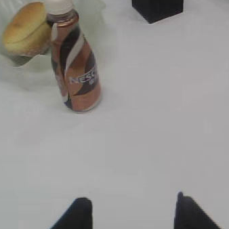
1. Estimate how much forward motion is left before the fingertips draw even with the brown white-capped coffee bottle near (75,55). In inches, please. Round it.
12 inches
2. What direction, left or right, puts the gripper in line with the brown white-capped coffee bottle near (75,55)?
Left
